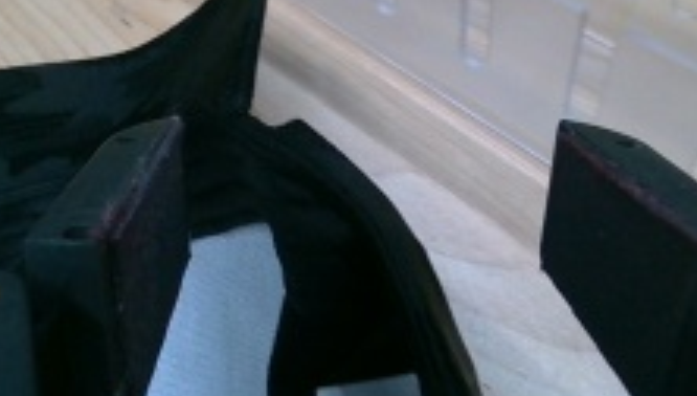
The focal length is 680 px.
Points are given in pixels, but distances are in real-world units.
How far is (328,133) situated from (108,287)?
6.86 inches

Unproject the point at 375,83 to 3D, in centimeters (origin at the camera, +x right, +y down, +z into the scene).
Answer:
(1.0, -4.3, 25.3)

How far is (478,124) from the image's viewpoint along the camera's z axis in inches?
9.47

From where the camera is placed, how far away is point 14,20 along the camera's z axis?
0.28 m

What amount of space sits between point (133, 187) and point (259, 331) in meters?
0.12

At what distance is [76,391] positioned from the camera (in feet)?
0.24

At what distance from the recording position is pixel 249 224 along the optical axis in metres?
0.21

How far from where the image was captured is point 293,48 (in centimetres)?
26.5

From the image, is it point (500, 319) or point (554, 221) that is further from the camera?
point (500, 319)

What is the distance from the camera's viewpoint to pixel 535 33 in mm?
193

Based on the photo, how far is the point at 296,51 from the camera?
264 mm

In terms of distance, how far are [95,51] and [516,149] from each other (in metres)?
0.17

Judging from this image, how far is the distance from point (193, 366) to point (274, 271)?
1.38 inches

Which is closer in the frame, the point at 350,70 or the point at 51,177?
the point at 51,177

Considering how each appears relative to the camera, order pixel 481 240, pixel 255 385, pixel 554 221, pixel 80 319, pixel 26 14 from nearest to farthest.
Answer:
pixel 80 319 → pixel 554 221 → pixel 255 385 → pixel 481 240 → pixel 26 14

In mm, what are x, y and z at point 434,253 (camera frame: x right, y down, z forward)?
(26, 17, 216)

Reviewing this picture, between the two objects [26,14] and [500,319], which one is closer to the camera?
[500,319]

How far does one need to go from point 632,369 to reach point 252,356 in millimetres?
125

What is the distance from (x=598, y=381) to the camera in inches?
7.64

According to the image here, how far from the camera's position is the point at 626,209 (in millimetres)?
86

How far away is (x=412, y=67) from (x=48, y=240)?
0.19m

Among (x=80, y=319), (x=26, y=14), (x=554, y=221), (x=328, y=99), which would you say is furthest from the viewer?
(x=26, y=14)

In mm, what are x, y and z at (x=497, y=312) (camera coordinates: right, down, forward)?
(43, 33, 205)
